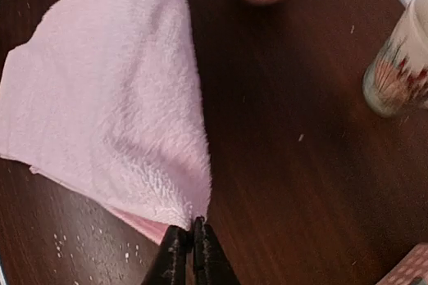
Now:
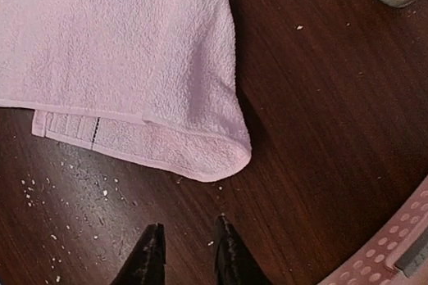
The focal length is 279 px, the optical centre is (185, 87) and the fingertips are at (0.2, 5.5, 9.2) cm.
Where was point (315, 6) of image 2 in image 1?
[317, 119]
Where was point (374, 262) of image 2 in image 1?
out of view
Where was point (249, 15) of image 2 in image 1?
[258, 127]
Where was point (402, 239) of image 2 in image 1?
out of view
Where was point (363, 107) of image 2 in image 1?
[346, 203]
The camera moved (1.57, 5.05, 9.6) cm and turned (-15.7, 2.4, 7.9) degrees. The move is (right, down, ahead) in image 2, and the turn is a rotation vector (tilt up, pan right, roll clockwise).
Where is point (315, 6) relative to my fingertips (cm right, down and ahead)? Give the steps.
Match in image 1: (317, 119)
Lens distortion: too large to triangulate
Depth by eye ≈ 24.2 cm
Right of the camera ≈ 12.6 cm
Down from the camera ≈ -7.8 cm
From the fingertips = (right, down, depth) - fingertips = (12.6, -7.8, 24.2) - (0.2, 5.5, 9.2) = (12.4, -13.3, 15.0) cm
Would the fingertips close on that exact spot? no
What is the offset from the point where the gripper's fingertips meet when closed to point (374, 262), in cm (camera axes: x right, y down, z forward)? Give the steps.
Match in image 1: out of view, so can't triangulate
Depth by eye ≈ 15.4 cm
Right of the camera ≈ 15.0 cm
Down from the camera ≈ 13.9 cm
From the fingertips = (right, down, depth) - fingertips = (15.0, 13.9, 15.4) - (0.2, 5.5, 9.2) = (14.8, 8.4, 6.2) cm
Would the fingertips close on that exact spot? no
